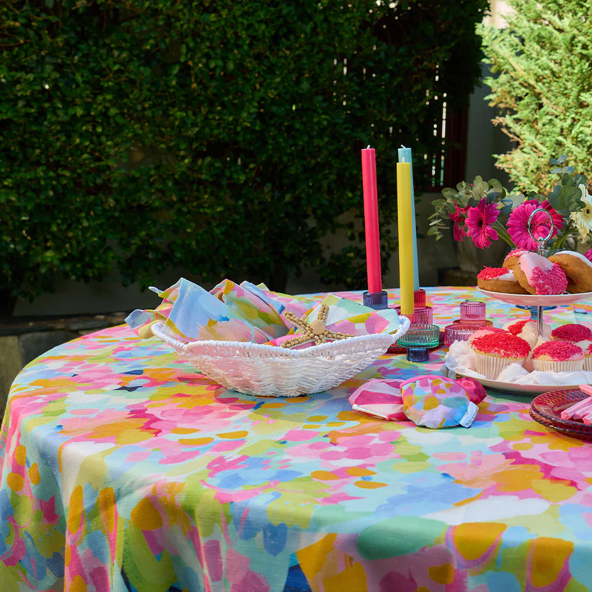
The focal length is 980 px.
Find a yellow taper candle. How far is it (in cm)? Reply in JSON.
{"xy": [405, 235], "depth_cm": 158.2}
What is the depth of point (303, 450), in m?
1.26
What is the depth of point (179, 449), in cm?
126.5
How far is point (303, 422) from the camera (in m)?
1.35
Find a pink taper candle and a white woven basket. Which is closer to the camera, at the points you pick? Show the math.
Pink taper candle: pixel (371, 219), depth ≈ 160.3 cm
White woven basket: pixel (283, 363), depth ≈ 134.8 cm
Compare the depths: 134.8 < 160.3
Answer: white woven basket
